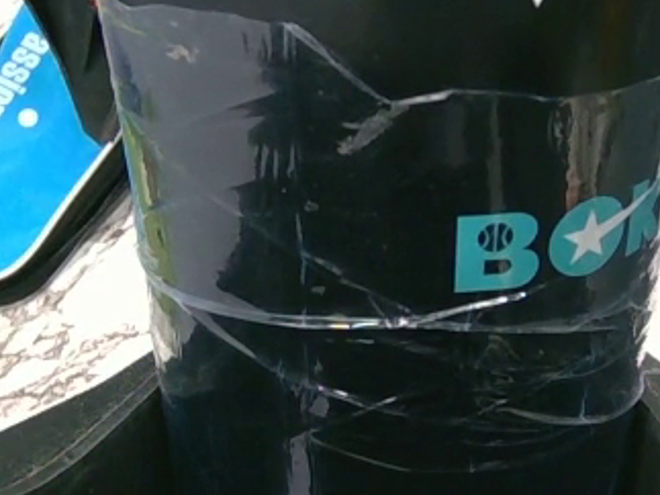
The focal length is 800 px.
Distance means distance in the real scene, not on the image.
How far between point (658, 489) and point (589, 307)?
2.8 centimetres

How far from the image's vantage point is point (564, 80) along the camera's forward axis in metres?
0.067

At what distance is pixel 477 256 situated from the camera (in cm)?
7.3

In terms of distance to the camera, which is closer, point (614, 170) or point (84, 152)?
point (614, 170)

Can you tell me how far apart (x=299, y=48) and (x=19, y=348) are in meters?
0.415

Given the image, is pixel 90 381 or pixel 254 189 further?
pixel 90 381

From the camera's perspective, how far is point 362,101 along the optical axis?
6.7cm

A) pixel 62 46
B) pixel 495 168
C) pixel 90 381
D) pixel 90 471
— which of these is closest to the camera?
pixel 495 168

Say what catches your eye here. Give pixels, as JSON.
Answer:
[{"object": "dark clear tube", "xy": [393, 41]}]

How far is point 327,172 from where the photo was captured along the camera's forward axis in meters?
0.071

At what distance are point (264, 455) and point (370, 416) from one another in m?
0.014

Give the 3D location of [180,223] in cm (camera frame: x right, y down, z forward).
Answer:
(-1.5, -0.2, 8.3)

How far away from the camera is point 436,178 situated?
70 mm

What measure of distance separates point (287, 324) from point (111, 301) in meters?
0.377

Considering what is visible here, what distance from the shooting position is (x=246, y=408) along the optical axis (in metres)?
0.088

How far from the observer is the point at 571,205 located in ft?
0.239

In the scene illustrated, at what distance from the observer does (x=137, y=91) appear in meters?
0.080

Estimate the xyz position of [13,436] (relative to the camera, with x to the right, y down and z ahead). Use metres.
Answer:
(-0.036, 0.022, 0.097)
